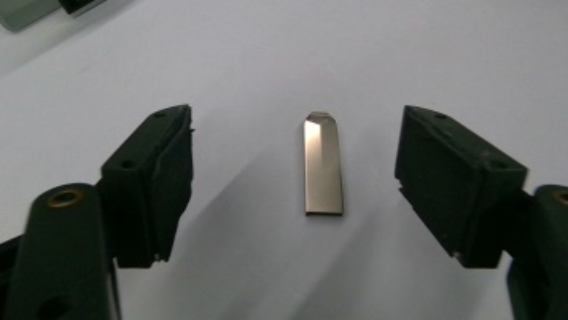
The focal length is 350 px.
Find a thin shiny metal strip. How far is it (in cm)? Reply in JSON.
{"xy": [322, 175], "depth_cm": 12.0}
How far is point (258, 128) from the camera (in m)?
0.131
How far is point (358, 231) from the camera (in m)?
0.111
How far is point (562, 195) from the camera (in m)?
0.067
